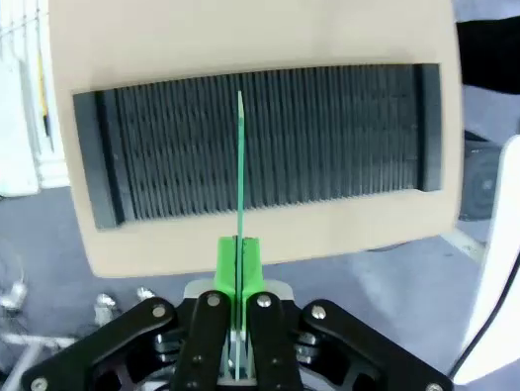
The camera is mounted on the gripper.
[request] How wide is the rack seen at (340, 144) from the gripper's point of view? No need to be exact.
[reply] About 0.18 m across.
